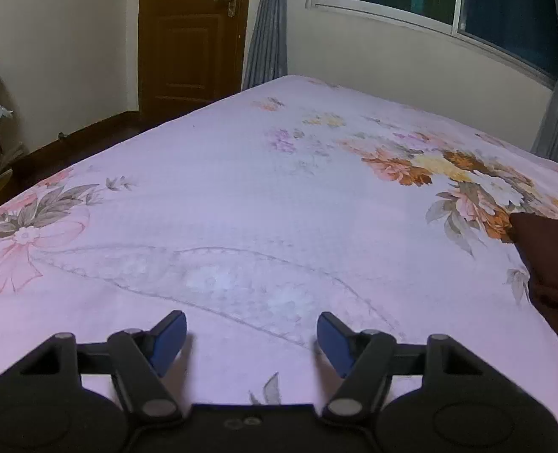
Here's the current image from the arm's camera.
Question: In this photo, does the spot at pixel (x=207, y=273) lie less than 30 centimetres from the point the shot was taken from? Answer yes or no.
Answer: yes

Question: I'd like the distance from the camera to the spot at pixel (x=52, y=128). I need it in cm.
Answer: Estimated at 150.1 centimetres.

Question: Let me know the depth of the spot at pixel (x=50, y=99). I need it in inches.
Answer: Its depth is about 55.3 inches.

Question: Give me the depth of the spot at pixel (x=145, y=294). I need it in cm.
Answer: It's roughly 18.1 centimetres from the lens.

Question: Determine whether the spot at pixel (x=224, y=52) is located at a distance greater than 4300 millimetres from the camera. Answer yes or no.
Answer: no

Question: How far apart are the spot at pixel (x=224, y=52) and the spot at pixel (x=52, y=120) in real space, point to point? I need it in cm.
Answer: roughly 114.7 centimetres

